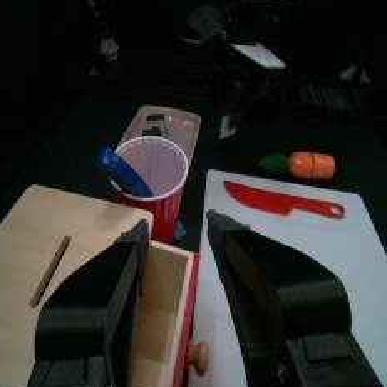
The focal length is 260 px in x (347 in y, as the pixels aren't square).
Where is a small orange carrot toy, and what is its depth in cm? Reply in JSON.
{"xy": [310, 165], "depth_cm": 44.4}
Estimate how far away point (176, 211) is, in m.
0.316
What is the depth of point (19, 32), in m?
0.447
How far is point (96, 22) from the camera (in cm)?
71.0
